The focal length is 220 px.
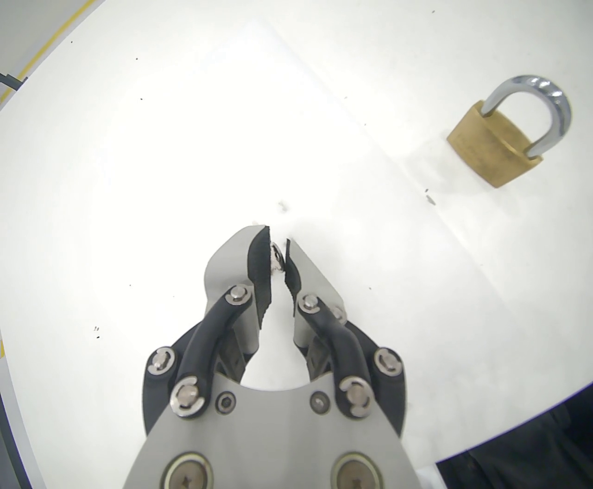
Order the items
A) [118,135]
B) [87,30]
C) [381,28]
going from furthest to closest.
[87,30]
[118,135]
[381,28]

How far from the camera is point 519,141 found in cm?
11.2

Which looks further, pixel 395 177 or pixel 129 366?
pixel 129 366

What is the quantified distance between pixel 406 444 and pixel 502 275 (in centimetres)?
12.0

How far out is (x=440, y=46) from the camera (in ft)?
0.490

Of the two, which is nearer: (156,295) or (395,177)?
(395,177)

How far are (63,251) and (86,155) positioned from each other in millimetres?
104

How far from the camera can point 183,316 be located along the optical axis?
0.569 ft

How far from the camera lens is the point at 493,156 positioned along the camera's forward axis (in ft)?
0.406

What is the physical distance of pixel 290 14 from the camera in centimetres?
18.4

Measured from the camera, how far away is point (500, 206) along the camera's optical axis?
0.428 feet

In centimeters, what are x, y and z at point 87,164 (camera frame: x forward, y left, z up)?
(22.2, 20.4, 8.8)

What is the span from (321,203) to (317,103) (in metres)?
0.081

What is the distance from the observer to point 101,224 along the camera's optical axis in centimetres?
20.6

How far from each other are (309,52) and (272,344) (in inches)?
9.14

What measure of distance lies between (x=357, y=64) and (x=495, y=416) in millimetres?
257

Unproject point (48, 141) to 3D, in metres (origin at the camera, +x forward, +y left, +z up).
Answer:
(0.246, 0.283, 0.128)

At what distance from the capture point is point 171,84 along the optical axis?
8.15 inches

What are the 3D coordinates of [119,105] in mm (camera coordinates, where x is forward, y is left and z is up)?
(222, 170, 149)

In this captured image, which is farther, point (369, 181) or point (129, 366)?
point (129, 366)

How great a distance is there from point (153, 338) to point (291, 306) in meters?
0.119

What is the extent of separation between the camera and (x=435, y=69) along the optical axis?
0.149m

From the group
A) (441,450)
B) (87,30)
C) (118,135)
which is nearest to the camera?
(441,450)
